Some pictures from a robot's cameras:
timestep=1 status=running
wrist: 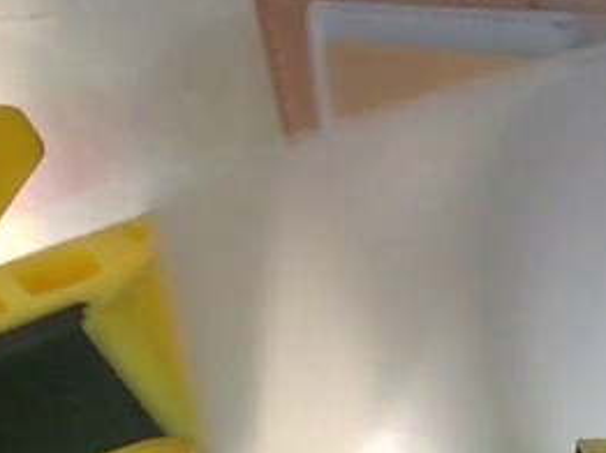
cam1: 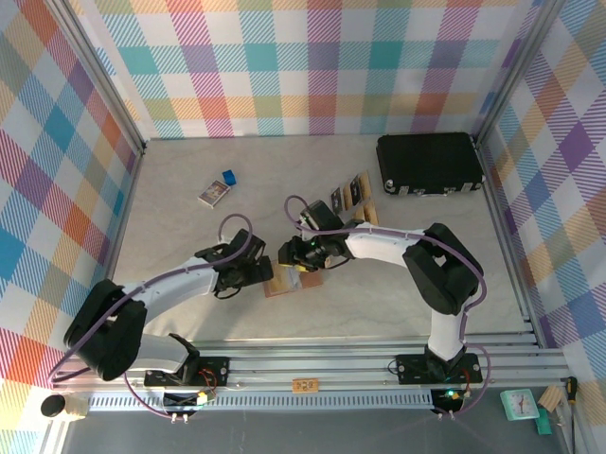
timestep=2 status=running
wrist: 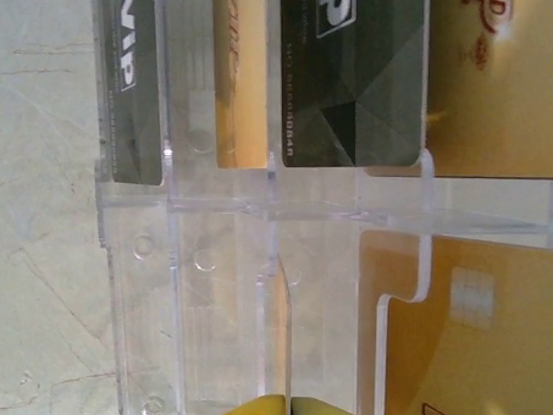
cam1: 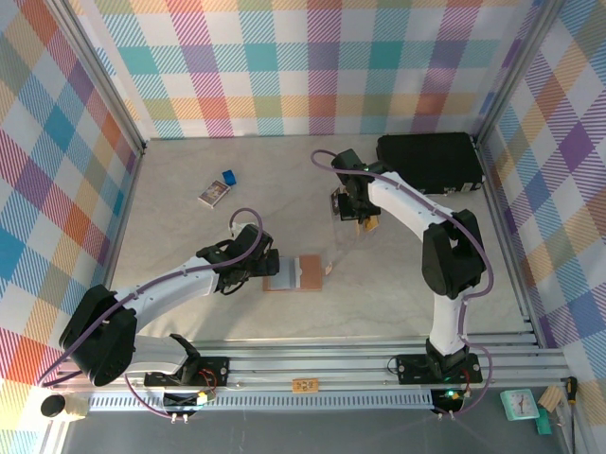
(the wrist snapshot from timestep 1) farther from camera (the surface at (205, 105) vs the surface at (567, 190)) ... surface at (205, 105)
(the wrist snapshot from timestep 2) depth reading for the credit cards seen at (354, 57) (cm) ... 9.5
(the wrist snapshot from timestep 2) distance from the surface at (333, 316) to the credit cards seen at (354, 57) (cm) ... 10.9
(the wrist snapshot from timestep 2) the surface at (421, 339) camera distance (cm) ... 9.6
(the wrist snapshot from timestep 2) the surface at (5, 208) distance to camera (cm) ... 17.0
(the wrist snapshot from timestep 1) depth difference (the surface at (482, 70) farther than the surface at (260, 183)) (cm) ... 2.9
